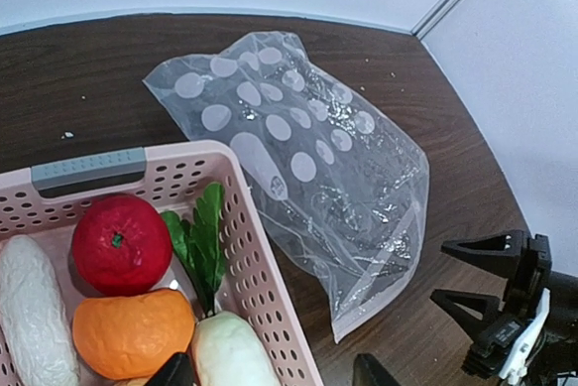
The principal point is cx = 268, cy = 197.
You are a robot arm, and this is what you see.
**In m, how far is the white radish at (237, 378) from the fingertips along x, y and z, given camera axes x forward, y left, z up? Positive values mean it lies in that axis's positive direction from the fingertips.**
(0.112, 0.023, -0.071)

